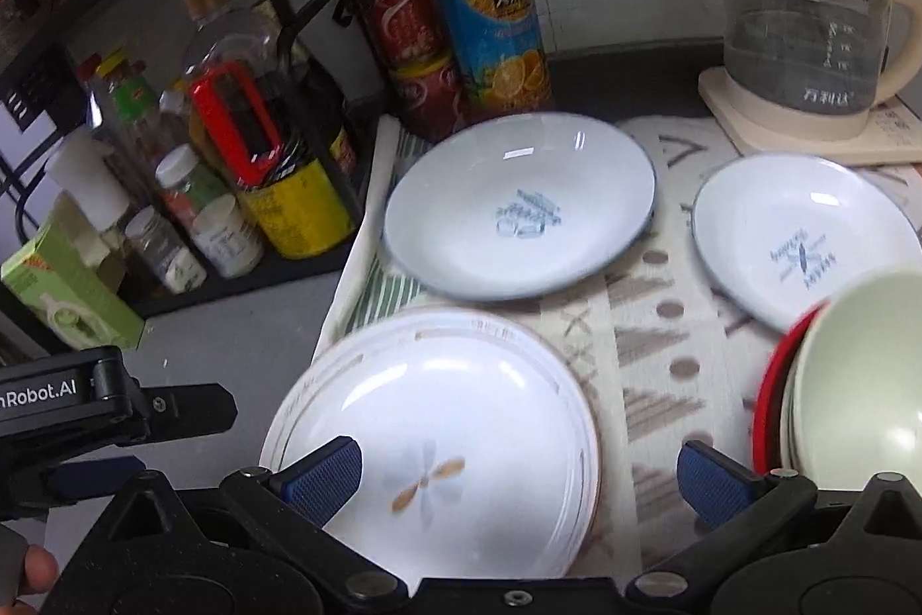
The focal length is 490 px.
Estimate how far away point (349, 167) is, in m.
0.355
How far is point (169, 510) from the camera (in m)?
0.063
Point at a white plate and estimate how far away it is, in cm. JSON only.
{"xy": [523, 204], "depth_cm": 38.3}
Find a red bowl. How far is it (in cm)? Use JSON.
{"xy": [769, 396], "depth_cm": 17.7}
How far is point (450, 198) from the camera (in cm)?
38.7
